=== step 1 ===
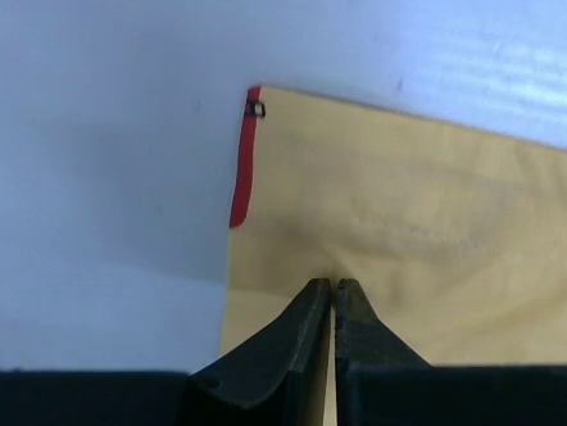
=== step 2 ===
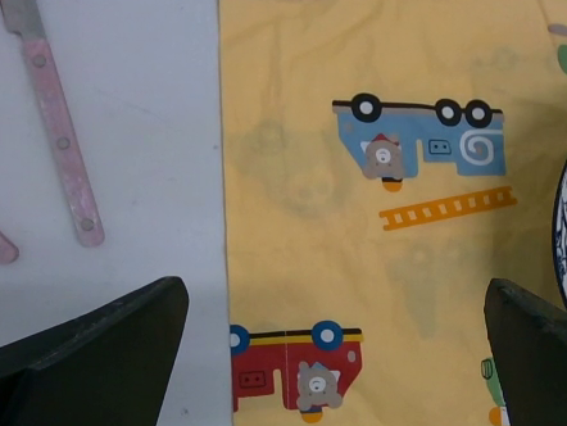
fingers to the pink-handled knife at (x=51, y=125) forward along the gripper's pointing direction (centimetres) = 13.5
